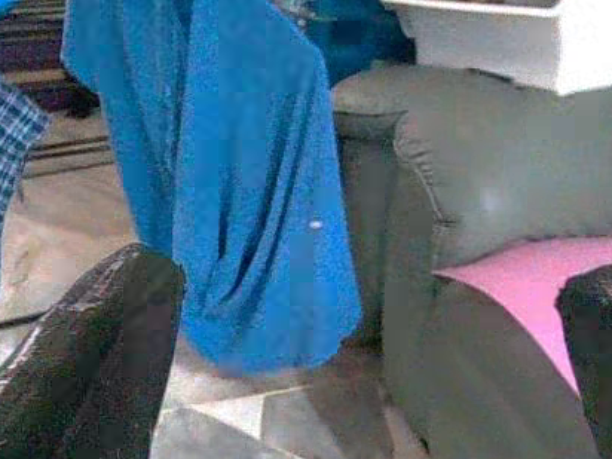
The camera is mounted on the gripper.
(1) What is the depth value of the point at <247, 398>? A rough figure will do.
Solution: Its depth is about 106 centimetres.
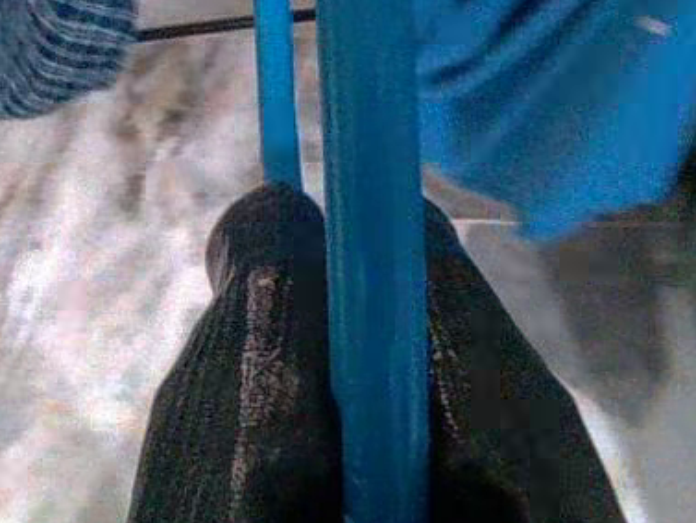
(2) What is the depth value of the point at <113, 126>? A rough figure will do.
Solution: Its depth is about 90 centimetres.
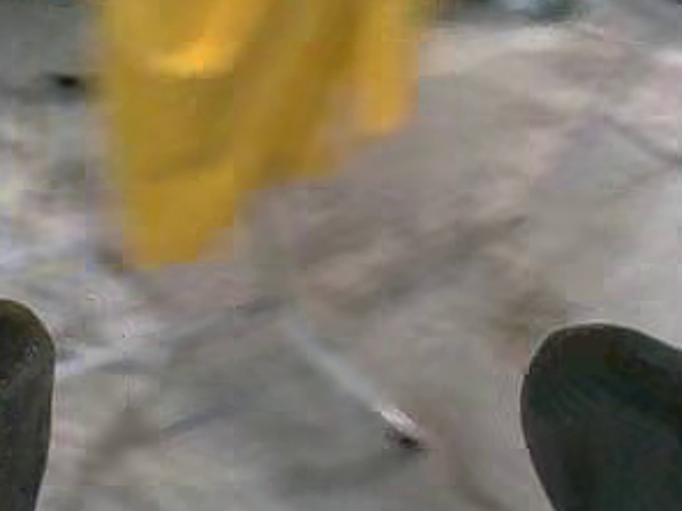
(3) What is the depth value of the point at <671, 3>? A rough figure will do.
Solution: Its depth is about 120 centimetres.
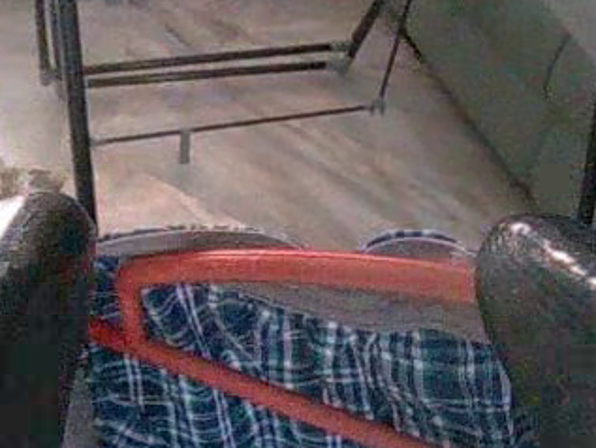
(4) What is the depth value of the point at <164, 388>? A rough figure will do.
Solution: Its depth is about 25 centimetres.
